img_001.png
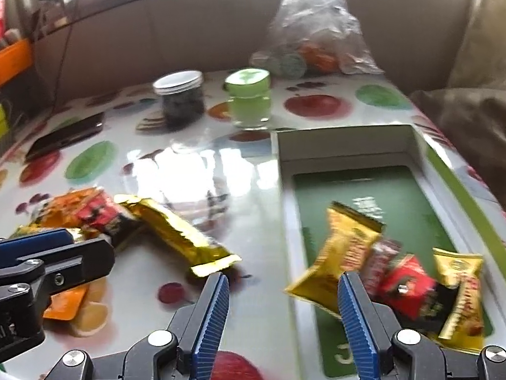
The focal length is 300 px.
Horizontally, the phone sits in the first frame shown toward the left.
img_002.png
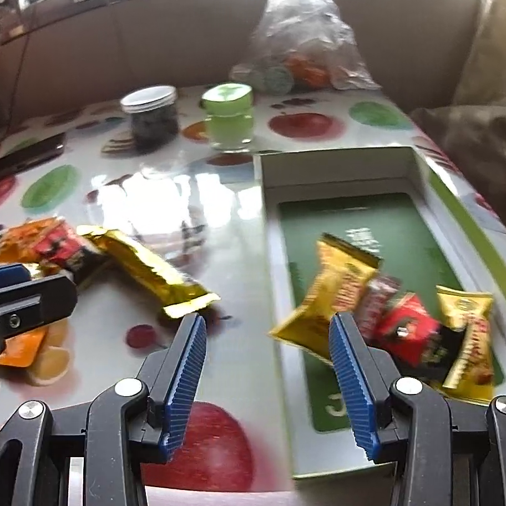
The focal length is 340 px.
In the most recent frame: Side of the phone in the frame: left.
